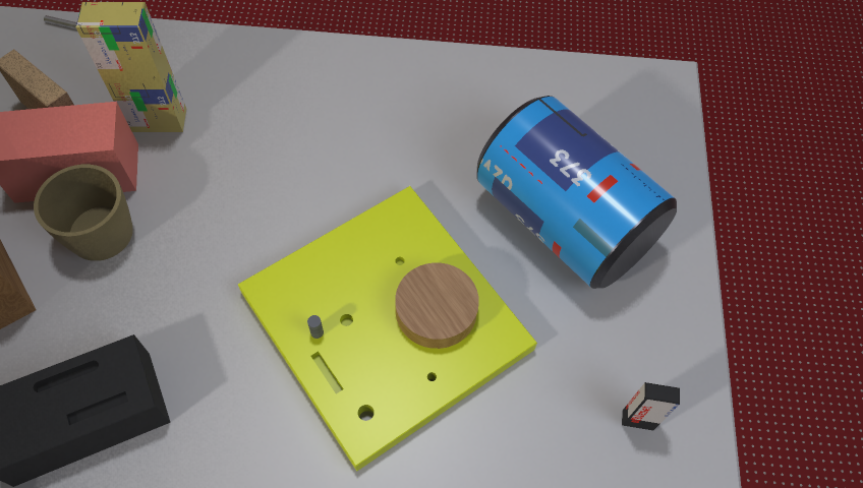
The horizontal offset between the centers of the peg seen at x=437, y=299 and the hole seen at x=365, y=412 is 7.7 cm.
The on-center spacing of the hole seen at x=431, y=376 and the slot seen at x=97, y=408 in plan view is 18.6 cm.
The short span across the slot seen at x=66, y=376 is 0.6 cm.
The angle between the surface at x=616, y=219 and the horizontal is 25 deg.
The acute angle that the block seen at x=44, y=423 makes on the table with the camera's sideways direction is 25 deg.
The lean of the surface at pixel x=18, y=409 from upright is 90 deg.
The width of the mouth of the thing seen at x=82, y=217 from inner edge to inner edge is 4.7 cm.
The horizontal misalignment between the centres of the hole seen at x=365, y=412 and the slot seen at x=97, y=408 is 14.6 cm.
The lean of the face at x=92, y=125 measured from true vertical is 90 deg.
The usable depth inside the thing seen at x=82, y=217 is 3.9 cm.
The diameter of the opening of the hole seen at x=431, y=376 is 0.6 cm.
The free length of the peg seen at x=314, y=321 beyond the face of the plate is 1.7 cm.
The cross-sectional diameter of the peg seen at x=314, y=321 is 0.8 cm.
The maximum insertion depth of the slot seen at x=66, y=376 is 0.6 cm.
